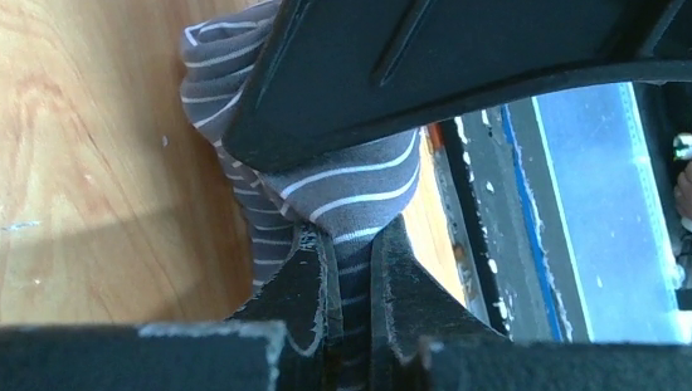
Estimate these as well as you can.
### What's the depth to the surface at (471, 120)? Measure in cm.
29.4 centimeters

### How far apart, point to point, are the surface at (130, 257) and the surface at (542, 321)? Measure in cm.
26.8 centimeters

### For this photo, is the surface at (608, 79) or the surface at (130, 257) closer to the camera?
the surface at (608, 79)

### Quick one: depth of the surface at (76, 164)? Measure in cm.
12.3 centimeters

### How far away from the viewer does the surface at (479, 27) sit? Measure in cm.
9.9 centimeters

